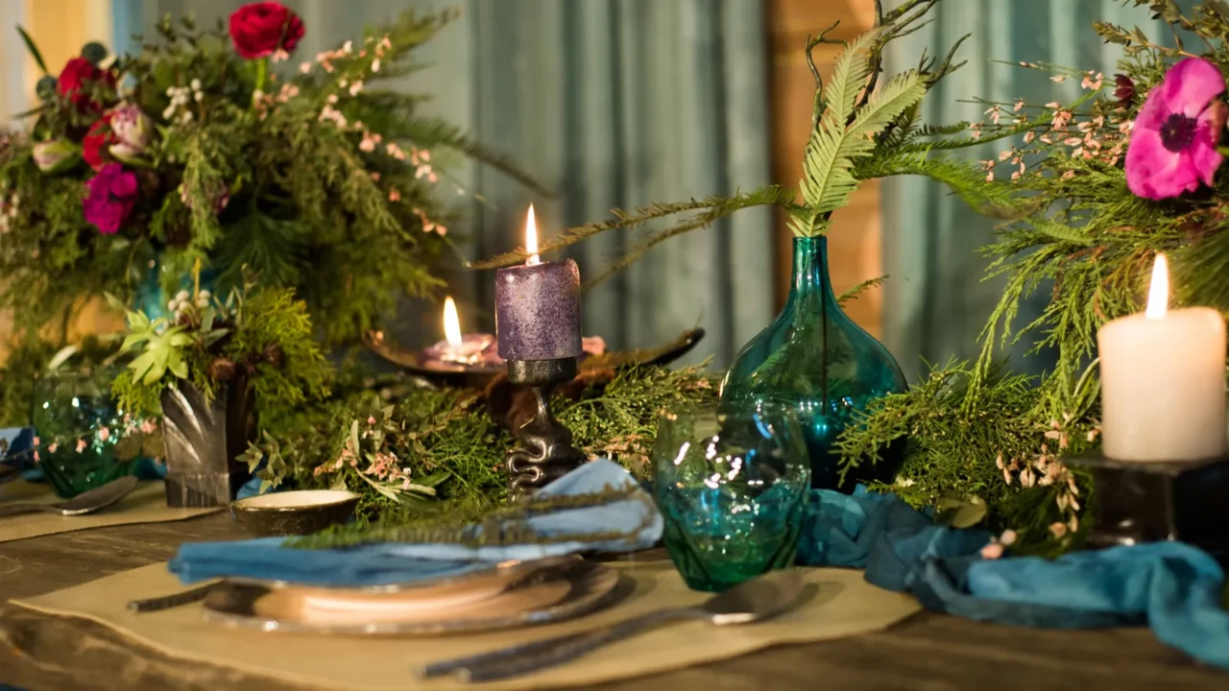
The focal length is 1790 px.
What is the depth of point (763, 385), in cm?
134.3
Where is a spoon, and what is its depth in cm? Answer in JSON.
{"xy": [582, 643], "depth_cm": 98.3}
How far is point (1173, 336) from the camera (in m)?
1.033
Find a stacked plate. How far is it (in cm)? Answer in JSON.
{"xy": [421, 600], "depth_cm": 103.5}
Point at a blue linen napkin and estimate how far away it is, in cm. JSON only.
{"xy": [435, 555], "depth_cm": 106.2}
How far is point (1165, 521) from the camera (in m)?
1.046
